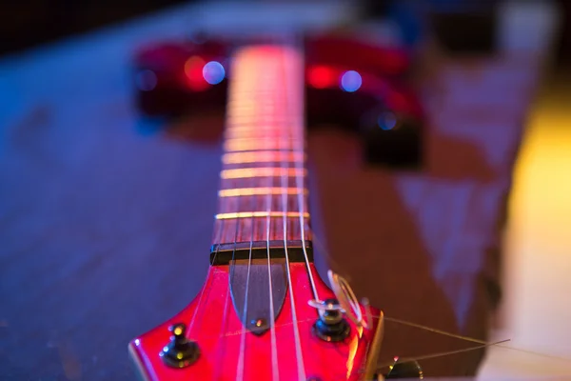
### Between the tuning peg at pixel column 331, row 322 and the guitar string at pixel column 303, row 194, which is nearer the lens?
That's the tuning peg.

### Which is nearest the camera out of point column 57, row 258 and the fret wire at pixel column 260, row 214?
That's the fret wire at pixel column 260, row 214.

### I want to know how far the tuning peg at pixel column 331, row 322 is from the guitar string at pixel column 303, row 194.
That's roughly 106mm.

### If I'm looking through this camera, how far away is the guitar neck at pixel column 264, row 153?
Somewhere near 483mm.

### Estimate the distance from the camera to point column 24, row 232.
506mm.

### Does point column 473, row 145 lie beyond 1500mm of the camera?
No.

